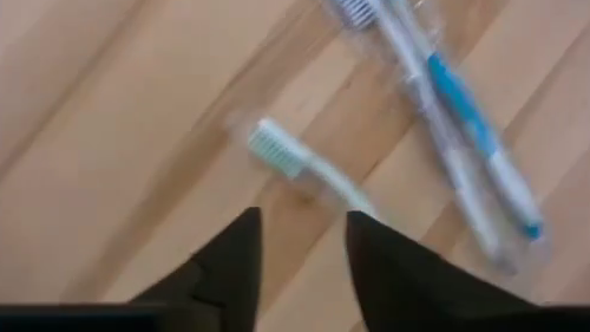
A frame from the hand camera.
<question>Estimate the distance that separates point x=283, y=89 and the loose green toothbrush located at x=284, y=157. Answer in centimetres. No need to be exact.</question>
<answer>About 4 cm, straight-line.</answer>
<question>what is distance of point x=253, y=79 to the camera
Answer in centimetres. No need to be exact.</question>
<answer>21 cm or so.</answer>
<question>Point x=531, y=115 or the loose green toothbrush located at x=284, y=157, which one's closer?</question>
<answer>The loose green toothbrush located at x=284, y=157 is in front.</answer>
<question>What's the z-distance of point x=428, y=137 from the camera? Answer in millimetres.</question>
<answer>Close to 244 mm.</answer>
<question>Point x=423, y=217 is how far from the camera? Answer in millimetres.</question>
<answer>Estimated at 246 mm.</answer>
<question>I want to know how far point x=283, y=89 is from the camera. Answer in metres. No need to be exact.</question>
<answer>Point x=283, y=89 sits about 0.22 m away.</answer>
